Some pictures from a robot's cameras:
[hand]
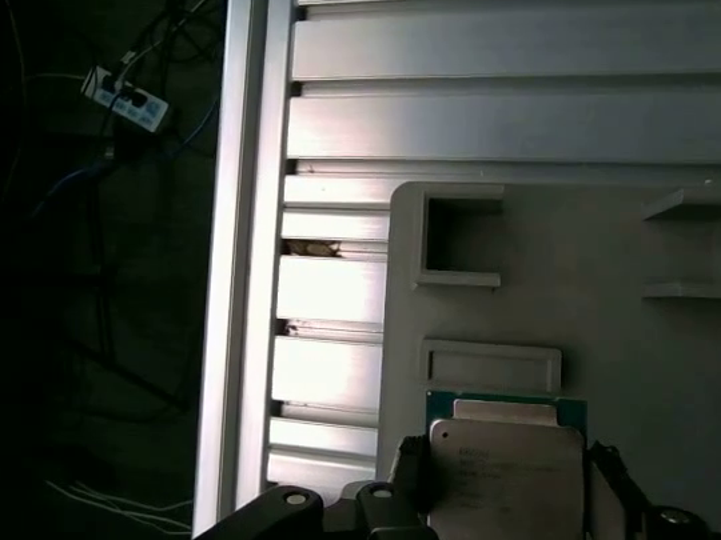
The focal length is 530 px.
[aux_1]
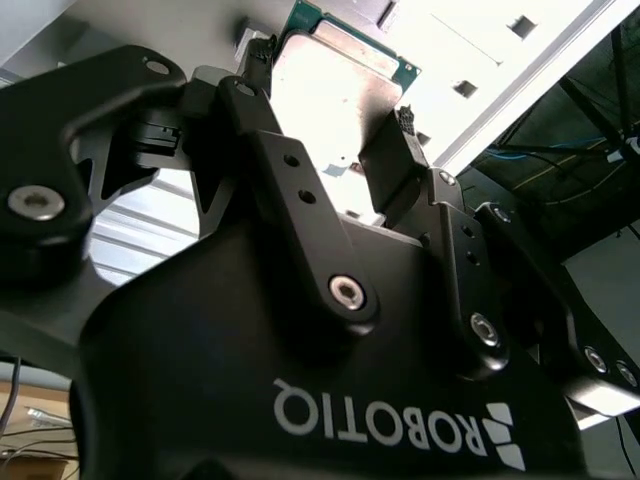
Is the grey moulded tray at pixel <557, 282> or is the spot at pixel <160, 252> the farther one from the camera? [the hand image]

spot at pixel <160, 252>

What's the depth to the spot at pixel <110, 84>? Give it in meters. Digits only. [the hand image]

1.030

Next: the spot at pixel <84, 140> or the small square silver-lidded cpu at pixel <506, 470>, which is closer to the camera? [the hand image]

small square silver-lidded cpu at pixel <506, 470>

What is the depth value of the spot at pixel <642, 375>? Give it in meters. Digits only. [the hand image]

0.205

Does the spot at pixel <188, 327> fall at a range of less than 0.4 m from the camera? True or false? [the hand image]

False.

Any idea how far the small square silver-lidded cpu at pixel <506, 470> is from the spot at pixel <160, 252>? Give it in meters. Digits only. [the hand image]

0.987

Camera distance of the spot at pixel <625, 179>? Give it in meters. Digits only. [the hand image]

0.221

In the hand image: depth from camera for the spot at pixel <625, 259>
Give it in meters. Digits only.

0.208

